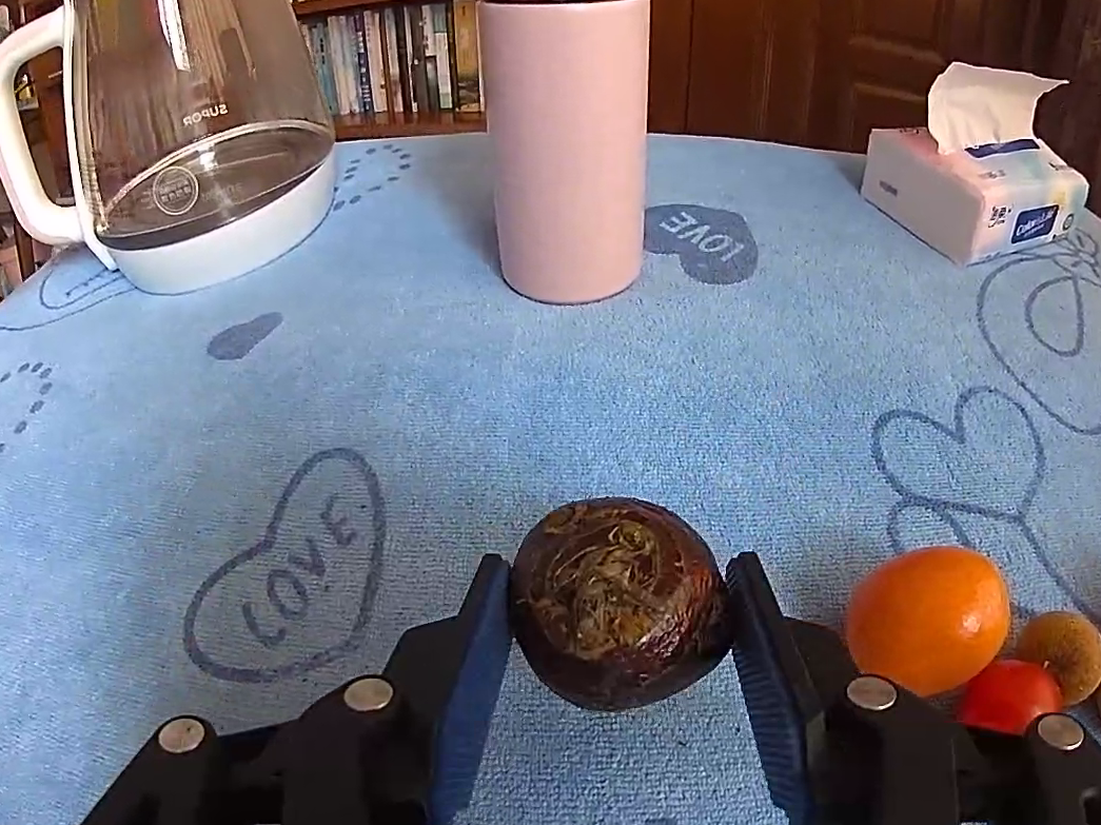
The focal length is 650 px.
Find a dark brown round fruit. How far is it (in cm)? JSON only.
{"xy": [620, 606], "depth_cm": 10.4}
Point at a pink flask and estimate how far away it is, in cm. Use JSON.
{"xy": [567, 100], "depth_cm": 21.2}
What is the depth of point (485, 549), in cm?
17.5
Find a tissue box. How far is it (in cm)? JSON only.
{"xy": [975, 190], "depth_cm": 28.4}
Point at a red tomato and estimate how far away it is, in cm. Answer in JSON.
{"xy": [1009, 695], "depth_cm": 12.0}
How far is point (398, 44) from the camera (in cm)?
101.6
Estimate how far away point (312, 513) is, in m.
0.179
